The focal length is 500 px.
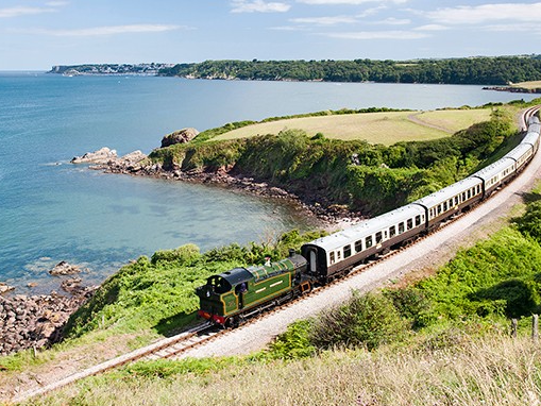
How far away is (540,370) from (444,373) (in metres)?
1.63

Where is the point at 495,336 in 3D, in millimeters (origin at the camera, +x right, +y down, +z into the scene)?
(5535, 3278, 12307)

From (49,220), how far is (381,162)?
40.3 m

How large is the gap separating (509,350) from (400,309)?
1143 cm

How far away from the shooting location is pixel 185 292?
26.6 m

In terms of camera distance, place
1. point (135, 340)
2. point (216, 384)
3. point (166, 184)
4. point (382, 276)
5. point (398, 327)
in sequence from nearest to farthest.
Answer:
point (216, 384)
point (398, 327)
point (135, 340)
point (382, 276)
point (166, 184)

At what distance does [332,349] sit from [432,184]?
34696 mm

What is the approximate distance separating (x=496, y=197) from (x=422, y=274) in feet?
61.0

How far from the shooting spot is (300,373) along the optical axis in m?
11.8

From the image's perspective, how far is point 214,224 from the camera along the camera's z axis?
180 ft

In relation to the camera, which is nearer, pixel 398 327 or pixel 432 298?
pixel 398 327

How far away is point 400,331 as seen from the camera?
665 inches

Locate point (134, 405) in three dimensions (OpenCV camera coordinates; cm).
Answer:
(-289, 430, 1062)

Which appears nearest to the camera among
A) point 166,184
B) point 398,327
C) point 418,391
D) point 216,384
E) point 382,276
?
point 418,391

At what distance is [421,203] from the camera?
32511mm

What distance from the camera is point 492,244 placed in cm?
3055

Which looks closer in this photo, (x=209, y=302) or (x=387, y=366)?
(x=387, y=366)

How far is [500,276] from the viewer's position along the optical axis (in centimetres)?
2761

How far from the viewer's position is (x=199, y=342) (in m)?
20.4

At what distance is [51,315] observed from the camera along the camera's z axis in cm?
3472

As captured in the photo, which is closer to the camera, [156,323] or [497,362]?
[497,362]

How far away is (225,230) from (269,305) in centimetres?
3003

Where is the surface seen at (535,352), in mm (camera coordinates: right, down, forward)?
(5072, 2863, 9600)
